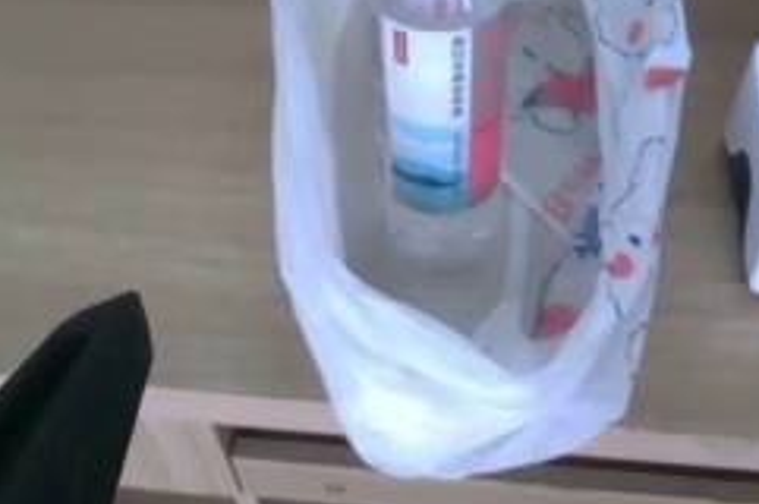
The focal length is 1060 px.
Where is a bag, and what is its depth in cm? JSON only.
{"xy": [470, 404], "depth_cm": 40.2}
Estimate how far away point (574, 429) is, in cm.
43.8
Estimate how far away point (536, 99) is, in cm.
56.9
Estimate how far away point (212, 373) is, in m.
0.48
